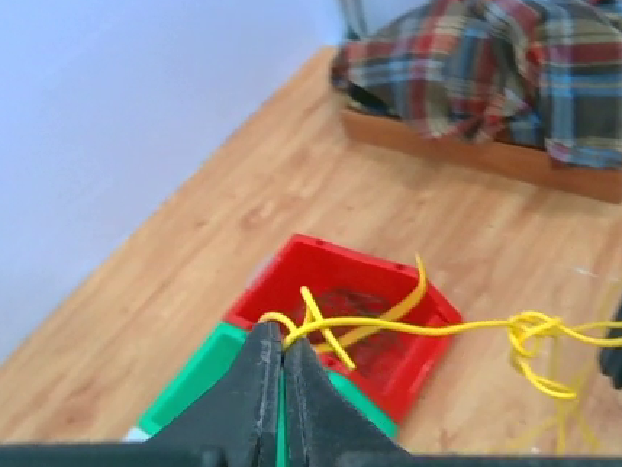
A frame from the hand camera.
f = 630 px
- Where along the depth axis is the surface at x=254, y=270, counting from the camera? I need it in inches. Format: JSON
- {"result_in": 28.5}
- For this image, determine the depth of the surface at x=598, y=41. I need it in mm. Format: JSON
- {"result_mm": 597}
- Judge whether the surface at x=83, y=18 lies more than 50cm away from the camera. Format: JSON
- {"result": true}
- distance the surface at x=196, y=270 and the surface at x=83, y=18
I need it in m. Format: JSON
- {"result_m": 0.312}
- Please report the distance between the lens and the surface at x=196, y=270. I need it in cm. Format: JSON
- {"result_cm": 74.9}
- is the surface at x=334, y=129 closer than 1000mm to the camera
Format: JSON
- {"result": true}
